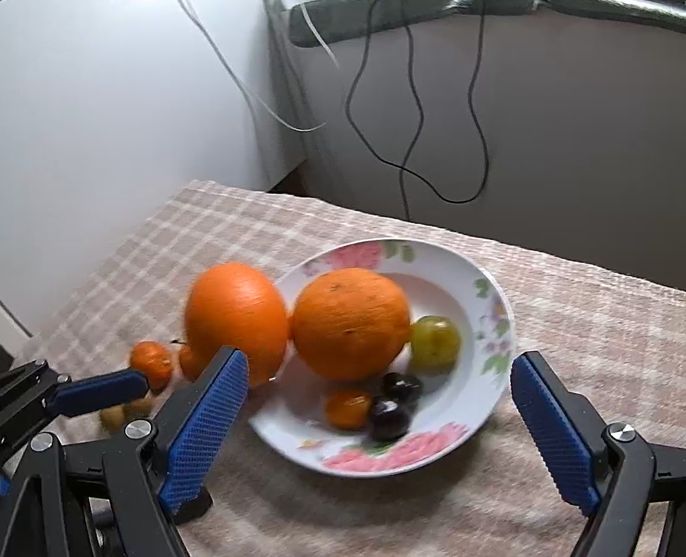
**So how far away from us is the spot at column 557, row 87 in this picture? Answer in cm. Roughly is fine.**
Roughly 39cm.

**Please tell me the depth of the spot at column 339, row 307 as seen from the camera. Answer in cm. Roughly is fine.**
Roughly 21cm.

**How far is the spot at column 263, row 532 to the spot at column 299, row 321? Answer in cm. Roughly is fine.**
Roughly 13cm.

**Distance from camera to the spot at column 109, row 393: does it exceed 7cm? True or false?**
True.

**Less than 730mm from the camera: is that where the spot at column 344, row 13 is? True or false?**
True.

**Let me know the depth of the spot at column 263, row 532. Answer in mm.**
Roughly 182mm.

